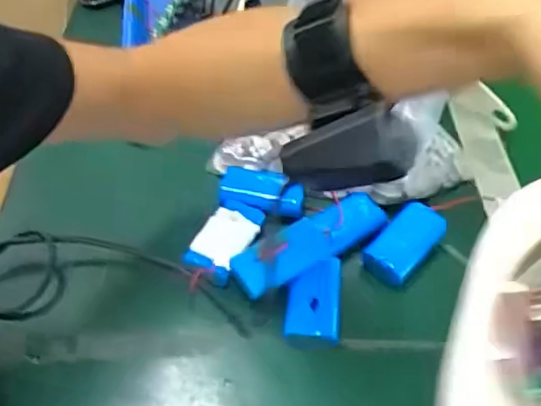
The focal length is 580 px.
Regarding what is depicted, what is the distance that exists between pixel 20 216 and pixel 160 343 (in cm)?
19.4

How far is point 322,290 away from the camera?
40.1cm

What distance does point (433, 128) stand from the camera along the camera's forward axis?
471 millimetres

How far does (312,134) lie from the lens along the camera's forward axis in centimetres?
28.9

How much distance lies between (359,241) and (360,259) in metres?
0.015

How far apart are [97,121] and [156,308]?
0.135 meters

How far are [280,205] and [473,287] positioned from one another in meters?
0.235

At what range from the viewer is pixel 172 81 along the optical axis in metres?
0.332

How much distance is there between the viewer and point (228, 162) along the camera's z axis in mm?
492

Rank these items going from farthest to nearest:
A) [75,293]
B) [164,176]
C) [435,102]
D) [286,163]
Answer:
1. [164,176]
2. [435,102]
3. [75,293]
4. [286,163]

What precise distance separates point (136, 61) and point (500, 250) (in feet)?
0.716

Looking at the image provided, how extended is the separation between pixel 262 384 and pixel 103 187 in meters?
0.233

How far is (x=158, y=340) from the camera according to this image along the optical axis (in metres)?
0.395

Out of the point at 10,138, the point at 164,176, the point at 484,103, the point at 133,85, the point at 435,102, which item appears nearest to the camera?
the point at 10,138

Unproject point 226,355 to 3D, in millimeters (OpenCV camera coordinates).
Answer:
(-29, 102, 388)

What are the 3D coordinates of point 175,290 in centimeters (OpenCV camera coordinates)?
(-6.8, 6.3, 41.7)

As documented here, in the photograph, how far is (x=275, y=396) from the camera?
0.366 metres

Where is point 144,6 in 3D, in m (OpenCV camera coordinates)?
(-0.134, -0.209, 0.627)

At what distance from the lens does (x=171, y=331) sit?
39.9cm

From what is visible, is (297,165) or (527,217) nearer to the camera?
(527,217)

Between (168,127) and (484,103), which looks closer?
(168,127)

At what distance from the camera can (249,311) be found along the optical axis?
1.318 feet

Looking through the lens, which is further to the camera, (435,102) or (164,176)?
(164,176)
